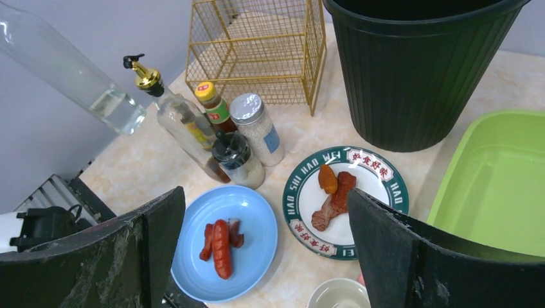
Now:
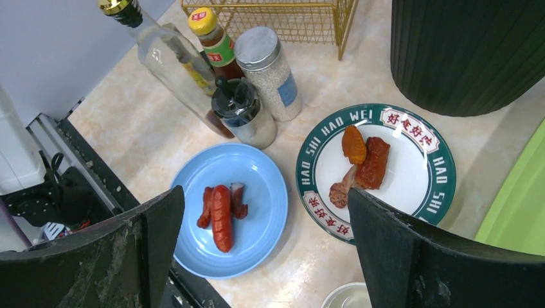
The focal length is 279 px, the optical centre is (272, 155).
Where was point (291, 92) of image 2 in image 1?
[274, 141]
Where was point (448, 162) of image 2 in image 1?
[401, 186]
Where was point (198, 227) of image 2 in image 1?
[200, 259]
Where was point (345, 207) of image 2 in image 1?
[325, 229]
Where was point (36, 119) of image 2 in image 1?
[49, 180]
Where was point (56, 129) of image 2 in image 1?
[67, 187]
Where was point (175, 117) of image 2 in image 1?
[178, 169]
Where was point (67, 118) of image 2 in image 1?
[78, 177]
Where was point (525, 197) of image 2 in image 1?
[462, 209]
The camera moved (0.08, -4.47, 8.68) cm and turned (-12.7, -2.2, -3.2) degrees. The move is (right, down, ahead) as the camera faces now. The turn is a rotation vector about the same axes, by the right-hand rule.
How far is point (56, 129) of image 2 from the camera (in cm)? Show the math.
Same point in image 1: (67, 187)
Lens distortion: small
With the camera's turn undone = (67, 187) rotated by (12.7, 2.2, 3.2) degrees = (83, 114)
Parallax in x = 83 − 56 = 27 px
Pixels from centre = 83 − 272 = -189 px
Depth = (focal length × move right − pixels from centre × move ahead) ÷ parallax = (279 × 0.08 − (-189) × 8.68) ÷ 27 = (22.32 − (-1640.52)) ÷ 27 = 1662.84 ÷ 27 = 61.6 cm
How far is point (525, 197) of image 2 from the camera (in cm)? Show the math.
Same point in image 1: (462, 209)
Lens distortion: small
With the camera's turn undone = (462, 209) rotated by (12.7, 2.2, 3.2) degrees = (472, 158)
Parallax in x = 472 − 525 = -53 px
Pixels from centre = 472 − 272 = 200 px
Depth = (focal length × move right − pixels from centre × move ahead) ÷ parallax = (279 × 0.08 − 200 × 8.68) ÷ (-53) = (22.32 − 1736) ÷ (-53) = -1713.68 ÷ (-53) = 32.3 cm
